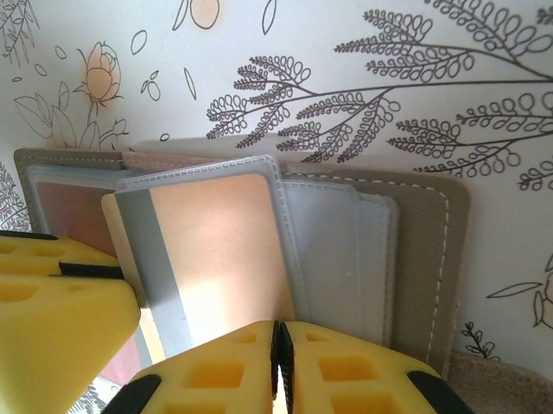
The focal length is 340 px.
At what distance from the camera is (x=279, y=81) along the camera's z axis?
0.078 m

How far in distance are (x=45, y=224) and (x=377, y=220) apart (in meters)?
0.129

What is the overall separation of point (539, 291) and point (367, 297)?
0.033 m

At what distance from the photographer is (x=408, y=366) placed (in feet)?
0.212

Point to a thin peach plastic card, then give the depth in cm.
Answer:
(215,250), 9.1 cm

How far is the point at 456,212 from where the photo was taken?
0.066m

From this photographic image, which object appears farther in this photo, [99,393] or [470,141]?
[99,393]

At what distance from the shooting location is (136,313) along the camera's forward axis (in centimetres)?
10.3

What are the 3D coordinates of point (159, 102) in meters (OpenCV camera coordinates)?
(-0.035, -0.031, 0.098)

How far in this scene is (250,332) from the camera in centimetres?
8.2

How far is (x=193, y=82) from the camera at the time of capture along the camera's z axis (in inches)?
3.54

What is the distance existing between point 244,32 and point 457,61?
0.153ft

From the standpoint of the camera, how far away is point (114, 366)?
0.507 feet

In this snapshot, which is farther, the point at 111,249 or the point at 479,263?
the point at 111,249

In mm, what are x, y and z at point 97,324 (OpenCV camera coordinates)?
(-48, 32, 89)

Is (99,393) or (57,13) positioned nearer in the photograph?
(57,13)

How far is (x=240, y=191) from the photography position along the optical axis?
83 millimetres

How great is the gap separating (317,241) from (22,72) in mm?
134
